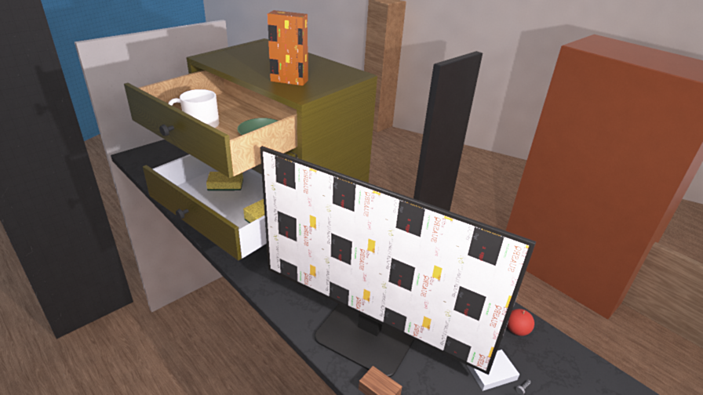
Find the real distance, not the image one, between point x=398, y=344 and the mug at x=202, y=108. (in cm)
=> 76.8
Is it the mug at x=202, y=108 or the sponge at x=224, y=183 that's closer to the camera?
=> mug
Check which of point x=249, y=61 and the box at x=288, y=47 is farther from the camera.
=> point x=249, y=61
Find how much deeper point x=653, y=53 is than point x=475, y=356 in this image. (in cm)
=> 107.8
